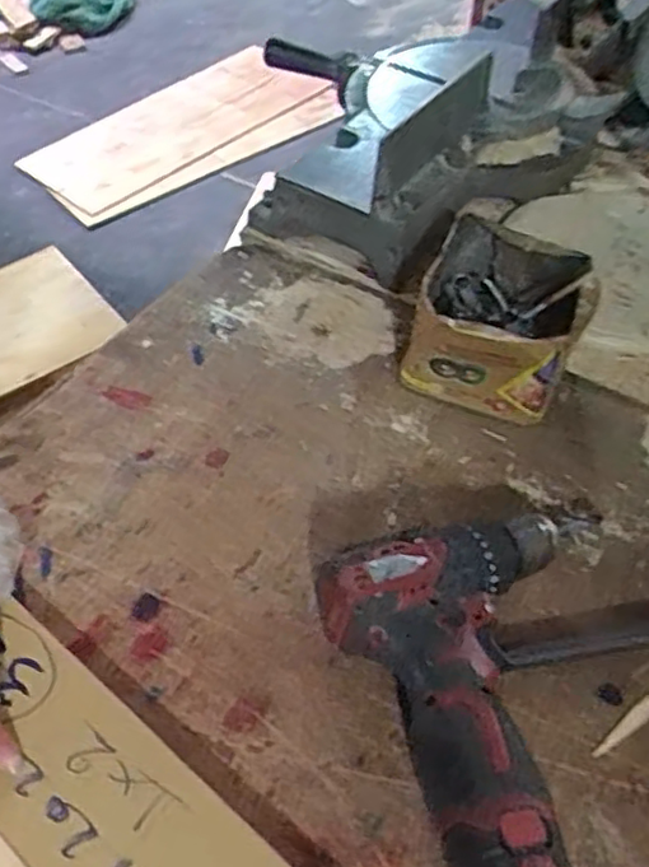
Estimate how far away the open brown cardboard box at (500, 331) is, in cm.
58.2
